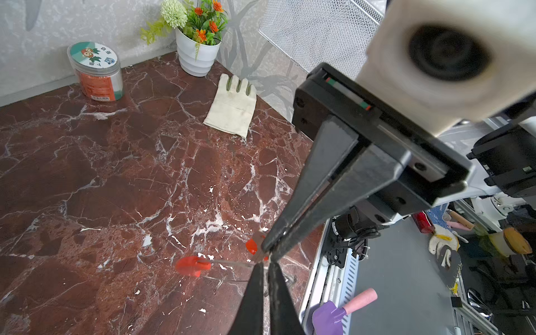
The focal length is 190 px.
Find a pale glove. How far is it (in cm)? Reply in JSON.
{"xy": [231, 110], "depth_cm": 60.4}
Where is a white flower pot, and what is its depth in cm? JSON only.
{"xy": [198, 66], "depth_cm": 58.6}
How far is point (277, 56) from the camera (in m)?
0.67
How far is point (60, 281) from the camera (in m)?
0.28
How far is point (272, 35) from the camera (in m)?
0.57
